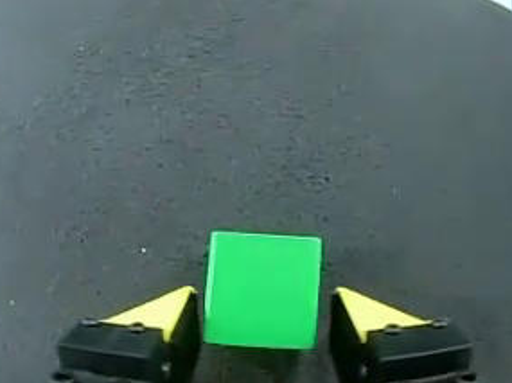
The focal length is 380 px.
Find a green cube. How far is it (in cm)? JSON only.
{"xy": [264, 290], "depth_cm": 9.5}
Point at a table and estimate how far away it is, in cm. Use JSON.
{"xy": [212, 71], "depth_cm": 15.1}
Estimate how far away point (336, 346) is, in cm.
9.9
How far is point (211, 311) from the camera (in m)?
0.093
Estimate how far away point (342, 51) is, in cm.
15.6
